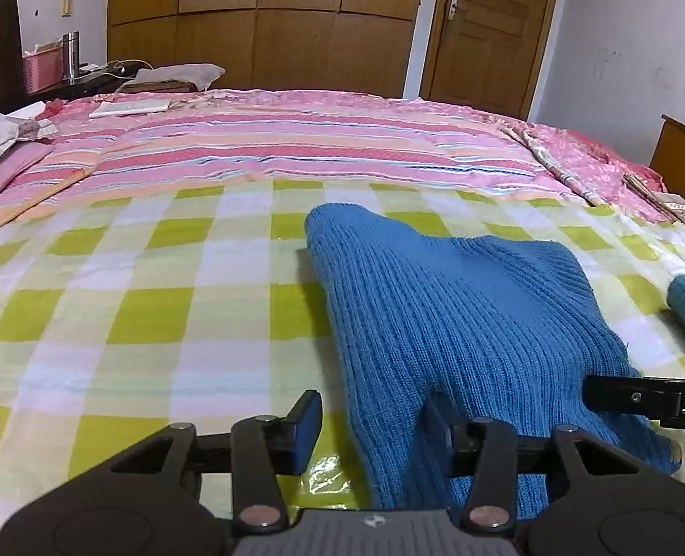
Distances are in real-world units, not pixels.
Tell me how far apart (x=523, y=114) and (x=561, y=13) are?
3.054ft

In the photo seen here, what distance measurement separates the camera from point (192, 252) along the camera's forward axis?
0.984 ft

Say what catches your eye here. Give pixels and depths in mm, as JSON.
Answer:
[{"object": "folded blue knit sweater", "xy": [464, 312], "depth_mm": 182}, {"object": "green checked sheet", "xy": [109, 323], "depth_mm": 226}]

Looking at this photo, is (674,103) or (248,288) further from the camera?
(674,103)

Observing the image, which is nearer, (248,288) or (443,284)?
(443,284)

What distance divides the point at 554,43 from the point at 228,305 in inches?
123.66

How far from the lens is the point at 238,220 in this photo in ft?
1.148

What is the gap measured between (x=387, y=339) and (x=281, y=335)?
8.6cm

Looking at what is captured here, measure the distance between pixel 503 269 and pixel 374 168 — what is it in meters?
0.297

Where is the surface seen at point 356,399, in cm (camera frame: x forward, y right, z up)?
(16.2, 0.5, -5.2)

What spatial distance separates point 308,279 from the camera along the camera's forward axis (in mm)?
286

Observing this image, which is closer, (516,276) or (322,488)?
(322,488)

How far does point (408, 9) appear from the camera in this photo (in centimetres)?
168.3

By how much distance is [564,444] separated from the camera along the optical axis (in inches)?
2.98

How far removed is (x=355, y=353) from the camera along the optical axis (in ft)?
0.580

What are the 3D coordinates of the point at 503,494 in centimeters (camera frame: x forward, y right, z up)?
(6.1, 3.0, -4.1)

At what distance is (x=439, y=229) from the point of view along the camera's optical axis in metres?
0.361

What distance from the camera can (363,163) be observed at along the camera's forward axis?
1.675 feet
